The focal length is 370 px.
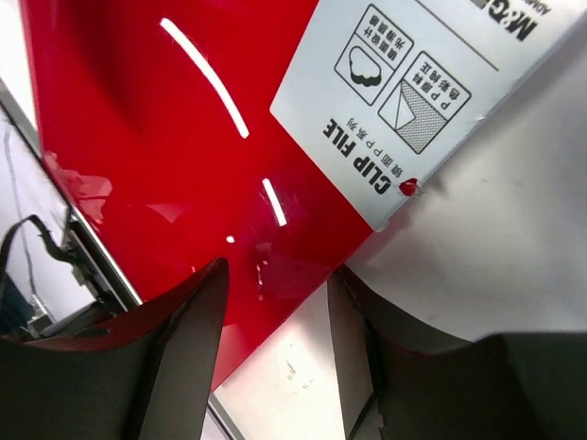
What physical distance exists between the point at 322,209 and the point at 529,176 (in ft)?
0.213

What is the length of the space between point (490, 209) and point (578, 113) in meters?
0.030

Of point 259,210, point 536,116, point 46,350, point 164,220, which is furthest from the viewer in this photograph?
point 164,220

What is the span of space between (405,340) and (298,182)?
7.8cm

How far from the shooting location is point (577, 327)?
100 millimetres

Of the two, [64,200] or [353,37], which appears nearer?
[353,37]

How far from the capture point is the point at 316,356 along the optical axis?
0.184 meters

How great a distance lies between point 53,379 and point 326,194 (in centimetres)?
9.8

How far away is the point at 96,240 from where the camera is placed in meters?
0.316

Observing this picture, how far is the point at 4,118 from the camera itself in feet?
1.060

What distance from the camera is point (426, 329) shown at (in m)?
0.080

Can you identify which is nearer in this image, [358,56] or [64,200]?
[358,56]

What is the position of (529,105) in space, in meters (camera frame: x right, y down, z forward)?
(0.055, -0.027, 0.085)

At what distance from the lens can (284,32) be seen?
0.113 m

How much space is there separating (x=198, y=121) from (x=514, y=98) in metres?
0.117

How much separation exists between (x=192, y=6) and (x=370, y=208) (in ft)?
0.320

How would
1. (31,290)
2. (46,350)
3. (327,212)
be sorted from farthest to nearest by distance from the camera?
(31,290) → (327,212) → (46,350)

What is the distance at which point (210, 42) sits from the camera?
0.134 metres

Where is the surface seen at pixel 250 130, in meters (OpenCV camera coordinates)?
(-0.016, -0.034, 0.140)

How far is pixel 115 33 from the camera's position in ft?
0.553

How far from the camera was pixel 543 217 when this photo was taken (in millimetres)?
94

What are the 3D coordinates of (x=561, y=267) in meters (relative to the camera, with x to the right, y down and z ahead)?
(0.070, 0.012, 0.096)

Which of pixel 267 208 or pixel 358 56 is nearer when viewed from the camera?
pixel 358 56
